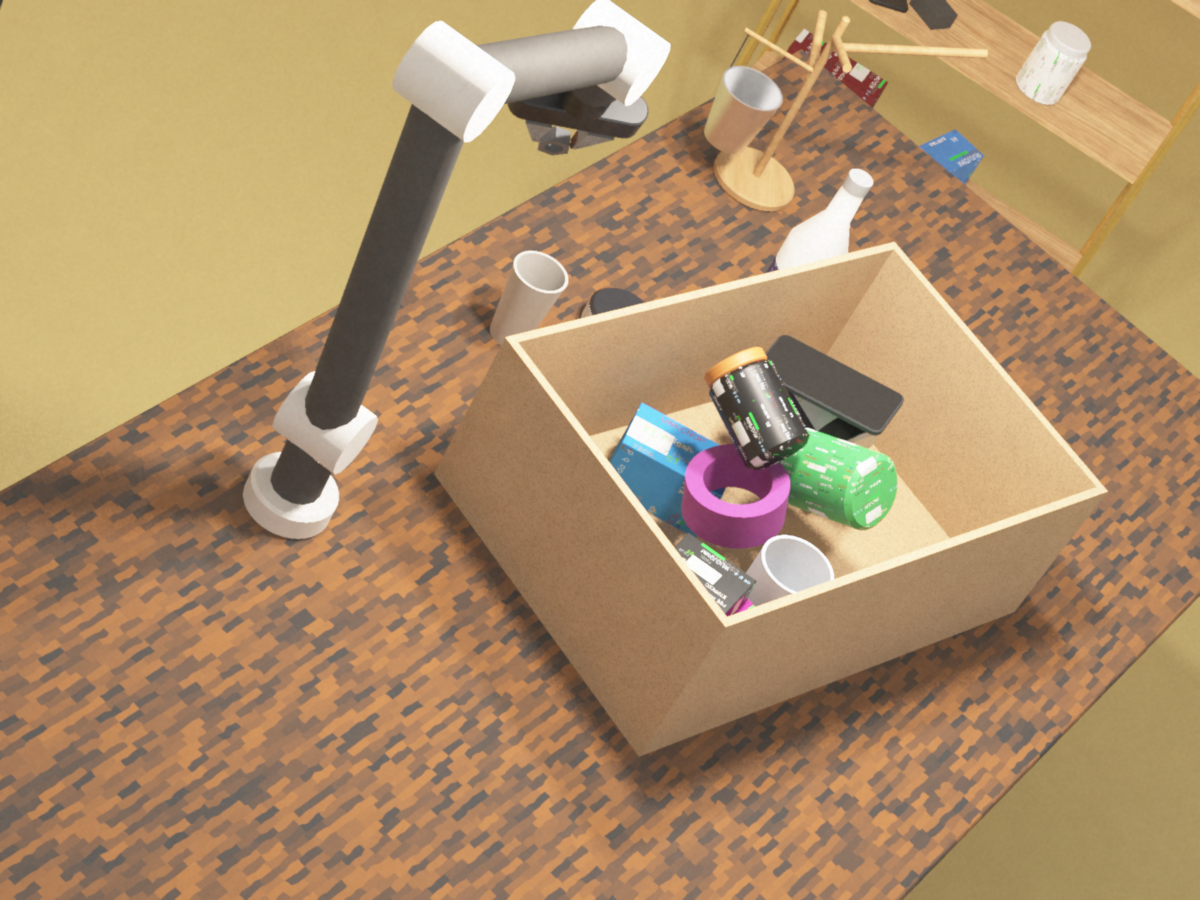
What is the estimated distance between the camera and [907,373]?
3.294m

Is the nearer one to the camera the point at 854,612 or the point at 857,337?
the point at 854,612

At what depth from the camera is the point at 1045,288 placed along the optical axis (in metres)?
3.727

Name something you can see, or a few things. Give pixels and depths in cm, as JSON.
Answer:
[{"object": "cup", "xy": [528, 294], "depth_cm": 315.8}, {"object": "phone", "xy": [834, 385], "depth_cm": 312.3}]

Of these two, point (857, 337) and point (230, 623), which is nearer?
point (230, 623)

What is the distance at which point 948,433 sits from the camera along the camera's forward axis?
3.265m

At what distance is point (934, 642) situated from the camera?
3.171m

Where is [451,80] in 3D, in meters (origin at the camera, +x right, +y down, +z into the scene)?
(-0.128, -0.318, 2.392)

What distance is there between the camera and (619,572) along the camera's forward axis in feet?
9.314

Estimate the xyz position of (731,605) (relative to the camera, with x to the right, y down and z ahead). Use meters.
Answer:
(0.135, 0.159, 2.852)

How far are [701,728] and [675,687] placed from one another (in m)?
0.130

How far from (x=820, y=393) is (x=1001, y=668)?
15.22 inches

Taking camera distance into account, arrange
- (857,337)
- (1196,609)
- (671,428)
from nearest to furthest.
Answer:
(671,428)
(857,337)
(1196,609)

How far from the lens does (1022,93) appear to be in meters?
4.259

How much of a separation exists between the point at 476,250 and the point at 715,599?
66.7cm

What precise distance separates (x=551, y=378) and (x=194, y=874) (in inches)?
28.30

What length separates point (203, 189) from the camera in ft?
14.071

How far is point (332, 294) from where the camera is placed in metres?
4.243
